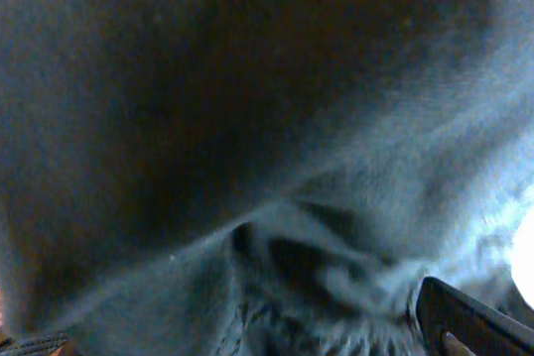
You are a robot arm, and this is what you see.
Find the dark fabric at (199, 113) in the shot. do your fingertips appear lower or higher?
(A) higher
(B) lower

B

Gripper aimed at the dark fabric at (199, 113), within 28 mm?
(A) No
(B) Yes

A

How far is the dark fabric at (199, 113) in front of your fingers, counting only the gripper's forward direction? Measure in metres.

0.013 m

